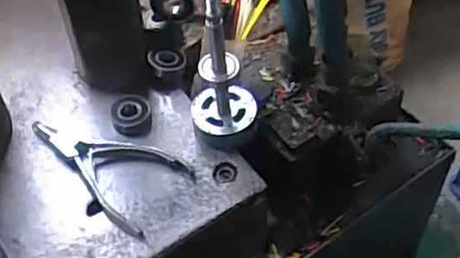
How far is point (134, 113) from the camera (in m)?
0.530
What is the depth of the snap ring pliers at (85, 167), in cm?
50.4
